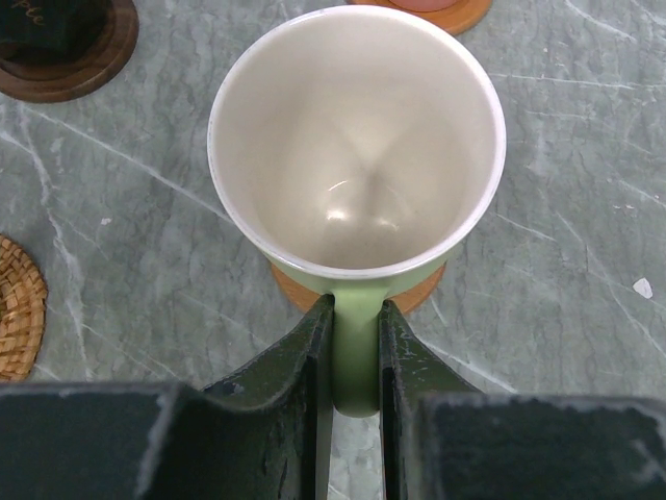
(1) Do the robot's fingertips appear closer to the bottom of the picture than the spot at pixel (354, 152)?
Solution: Yes.
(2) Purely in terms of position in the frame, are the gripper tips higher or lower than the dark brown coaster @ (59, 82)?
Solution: In the frame, the gripper tips appear lower than the dark brown coaster @ (59, 82).
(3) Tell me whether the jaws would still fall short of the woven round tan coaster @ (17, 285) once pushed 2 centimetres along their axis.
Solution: yes
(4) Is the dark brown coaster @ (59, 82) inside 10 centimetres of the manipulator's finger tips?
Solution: no
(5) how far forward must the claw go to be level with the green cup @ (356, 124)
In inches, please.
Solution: Around 2.4 inches to go.
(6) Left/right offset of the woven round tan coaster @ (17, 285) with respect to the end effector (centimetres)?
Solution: Roughly 16.7 centimetres to the left for the woven round tan coaster @ (17, 285).
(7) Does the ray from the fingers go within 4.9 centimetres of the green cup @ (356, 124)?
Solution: yes
